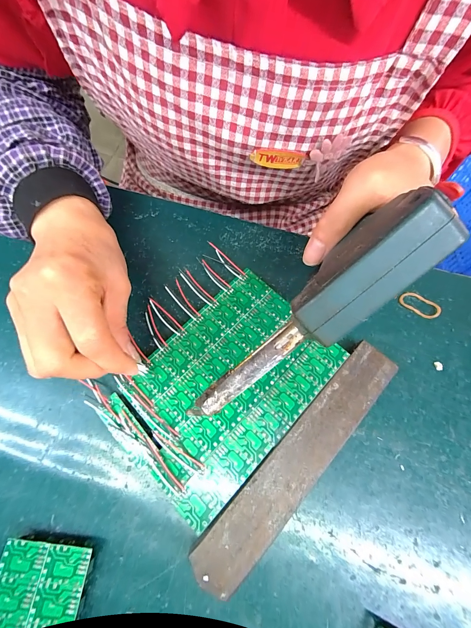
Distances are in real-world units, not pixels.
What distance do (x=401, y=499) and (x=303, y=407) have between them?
0.094 meters

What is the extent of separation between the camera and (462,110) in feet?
0.764

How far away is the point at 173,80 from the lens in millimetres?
169

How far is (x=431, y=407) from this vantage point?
21.7 centimetres

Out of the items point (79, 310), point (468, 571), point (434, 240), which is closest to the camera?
point (434, 240)

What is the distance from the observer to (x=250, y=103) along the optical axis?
0.177 meters

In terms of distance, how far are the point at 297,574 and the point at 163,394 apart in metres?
0.151

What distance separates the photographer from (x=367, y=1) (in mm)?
135

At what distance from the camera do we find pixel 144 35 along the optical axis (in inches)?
6.03

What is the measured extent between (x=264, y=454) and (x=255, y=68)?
0.828ft

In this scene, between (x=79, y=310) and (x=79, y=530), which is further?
(x=79, y=530)

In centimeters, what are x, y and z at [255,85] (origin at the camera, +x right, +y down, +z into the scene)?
(1.2, -14.4, 16.8)

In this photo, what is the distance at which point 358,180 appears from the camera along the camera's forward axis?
0.537ft

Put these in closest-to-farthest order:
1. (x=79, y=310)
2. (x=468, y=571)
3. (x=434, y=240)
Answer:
(x=434, y=240) → (x=79, y=310) → (x=468, y=571)

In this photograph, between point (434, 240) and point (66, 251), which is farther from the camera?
point (66, 251)

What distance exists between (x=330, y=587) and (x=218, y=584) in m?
0.075

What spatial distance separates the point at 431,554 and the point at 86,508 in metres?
0.242

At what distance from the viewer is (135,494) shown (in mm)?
196

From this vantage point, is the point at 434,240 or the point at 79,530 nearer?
the point at 434,240

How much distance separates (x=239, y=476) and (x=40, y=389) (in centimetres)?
17.7

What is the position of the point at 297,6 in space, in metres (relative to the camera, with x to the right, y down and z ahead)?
(0.033, -0.163, 0.141)

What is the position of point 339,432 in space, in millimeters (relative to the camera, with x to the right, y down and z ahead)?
(77, 87, 196)

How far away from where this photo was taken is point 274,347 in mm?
149
